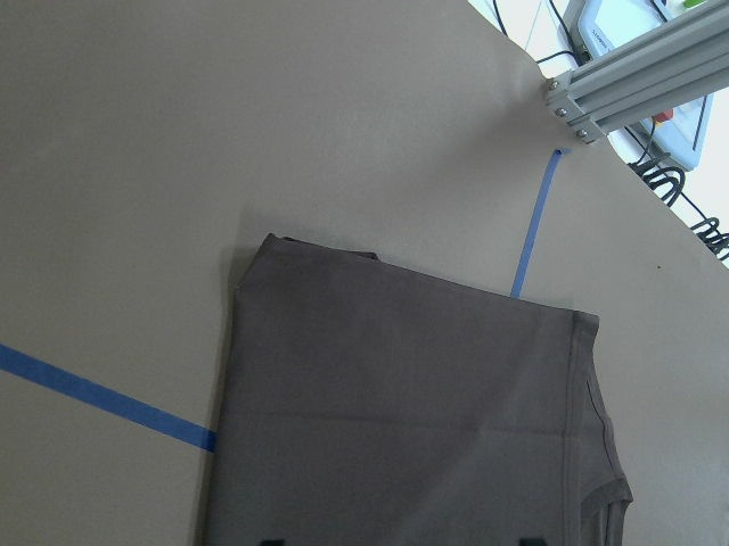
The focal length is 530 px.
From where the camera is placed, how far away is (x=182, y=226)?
29.6cm

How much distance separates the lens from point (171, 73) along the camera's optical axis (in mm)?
305

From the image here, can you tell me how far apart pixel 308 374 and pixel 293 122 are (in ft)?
0.532

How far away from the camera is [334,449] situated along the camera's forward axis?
32.7cm

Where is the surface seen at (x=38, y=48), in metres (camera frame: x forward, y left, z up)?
(0.269, 0.167, 0.117)

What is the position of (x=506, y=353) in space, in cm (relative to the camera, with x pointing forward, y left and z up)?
(42.0, -11.2, -6.1)

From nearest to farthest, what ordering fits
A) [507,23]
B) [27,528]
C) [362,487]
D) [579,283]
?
[27,528], [362,487], [579,283], [507,23]

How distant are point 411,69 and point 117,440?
322 millimetres

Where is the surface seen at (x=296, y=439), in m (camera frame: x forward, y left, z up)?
(0.315, 0.041, -0.097)

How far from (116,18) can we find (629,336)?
0.495 metres

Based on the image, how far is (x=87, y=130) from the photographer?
10.87 inches

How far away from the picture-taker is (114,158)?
0.282 metres

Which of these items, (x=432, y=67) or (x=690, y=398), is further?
(x=690, y=398)

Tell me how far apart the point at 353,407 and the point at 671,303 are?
0.406 metres

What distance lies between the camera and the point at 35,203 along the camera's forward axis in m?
0.259

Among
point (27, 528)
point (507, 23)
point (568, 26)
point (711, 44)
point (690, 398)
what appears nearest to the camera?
point (27, 528)

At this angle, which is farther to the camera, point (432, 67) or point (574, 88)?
point (574, 88)

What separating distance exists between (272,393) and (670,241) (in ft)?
1.590

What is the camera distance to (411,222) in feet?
1.267

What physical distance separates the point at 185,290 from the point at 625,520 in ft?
1.422

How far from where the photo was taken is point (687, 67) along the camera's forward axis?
400 millimetres

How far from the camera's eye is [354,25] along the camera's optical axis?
383mm
